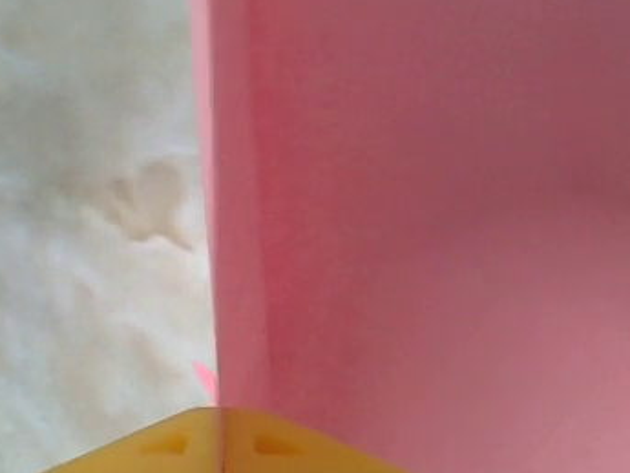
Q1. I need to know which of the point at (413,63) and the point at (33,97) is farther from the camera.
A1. point at (33,97)

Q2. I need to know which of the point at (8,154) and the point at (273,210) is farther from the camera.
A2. point at (8,154)

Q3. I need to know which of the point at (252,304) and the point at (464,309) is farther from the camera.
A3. point at (252,304)

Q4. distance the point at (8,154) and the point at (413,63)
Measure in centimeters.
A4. 20.3

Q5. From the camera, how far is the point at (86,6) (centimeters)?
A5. 23.3

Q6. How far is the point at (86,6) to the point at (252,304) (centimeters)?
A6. 12.2

